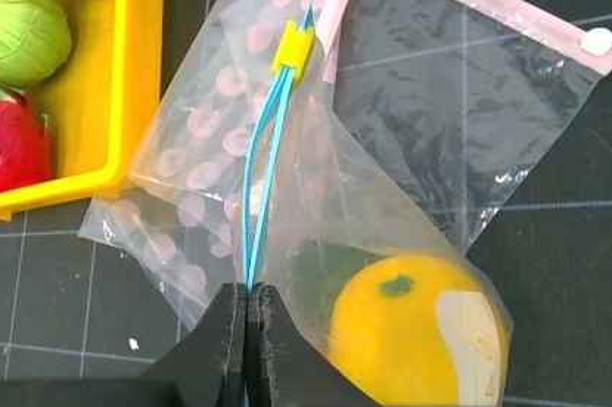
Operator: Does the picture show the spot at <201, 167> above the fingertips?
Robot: yes
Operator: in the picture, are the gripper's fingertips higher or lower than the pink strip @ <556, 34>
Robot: lower
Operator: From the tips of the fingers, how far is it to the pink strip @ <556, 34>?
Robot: 28.7 cm
